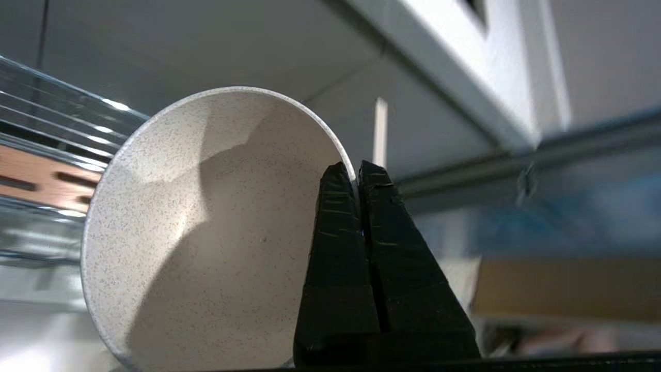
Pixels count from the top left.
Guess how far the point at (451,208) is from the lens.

That's 0.698m.

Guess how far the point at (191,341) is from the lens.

That's 0.132m.

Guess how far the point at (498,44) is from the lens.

That's 0.524m.

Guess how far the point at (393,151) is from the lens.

That's 0.660m.

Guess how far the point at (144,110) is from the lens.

That's 0.590m.

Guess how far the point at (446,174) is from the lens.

That's 0.709m.

